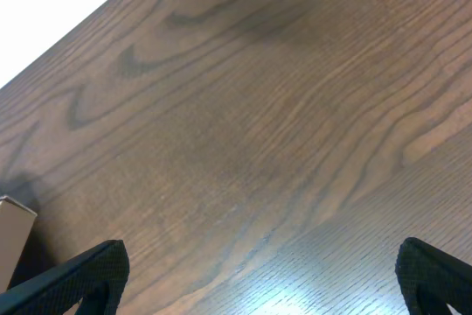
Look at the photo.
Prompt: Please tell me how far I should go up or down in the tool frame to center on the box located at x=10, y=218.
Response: down 11.6 cm

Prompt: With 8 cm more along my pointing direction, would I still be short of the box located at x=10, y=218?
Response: yes

